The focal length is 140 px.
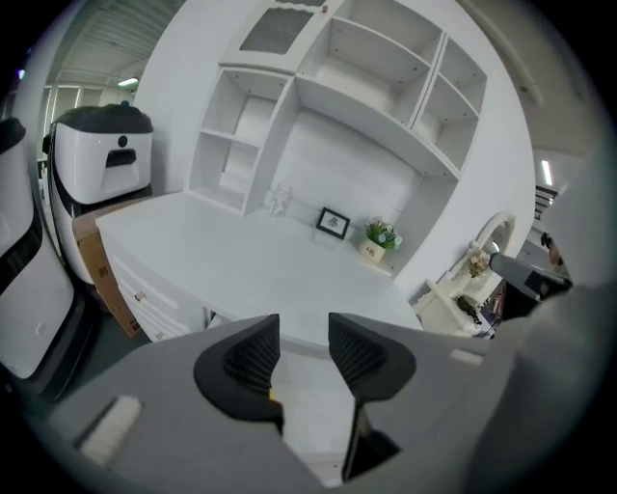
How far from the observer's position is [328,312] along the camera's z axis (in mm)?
295

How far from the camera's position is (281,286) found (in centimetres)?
30.7

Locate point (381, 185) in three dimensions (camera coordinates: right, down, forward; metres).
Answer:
(0.376, -0.294, 0.648)

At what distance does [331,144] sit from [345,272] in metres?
0.57

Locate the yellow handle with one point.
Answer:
(271, 396)

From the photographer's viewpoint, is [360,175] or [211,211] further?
[360,175]

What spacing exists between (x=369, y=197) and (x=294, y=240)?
457 millimetres

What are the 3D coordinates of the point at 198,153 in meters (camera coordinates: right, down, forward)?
(-0.413, -0.348, 0.427)

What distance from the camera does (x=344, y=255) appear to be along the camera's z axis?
581 mm

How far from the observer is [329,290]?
1.175ft

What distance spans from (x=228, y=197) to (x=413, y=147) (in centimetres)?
76.7

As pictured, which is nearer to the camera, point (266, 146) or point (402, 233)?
point (266, 146)

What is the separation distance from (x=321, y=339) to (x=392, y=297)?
1.180 feet

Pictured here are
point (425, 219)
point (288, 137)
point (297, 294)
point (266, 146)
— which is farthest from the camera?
point (288, 137)

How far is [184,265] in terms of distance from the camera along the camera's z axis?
0.765ft

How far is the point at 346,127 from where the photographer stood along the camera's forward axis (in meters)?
0.55

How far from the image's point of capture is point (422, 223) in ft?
1.74

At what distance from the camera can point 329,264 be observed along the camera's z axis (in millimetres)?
468
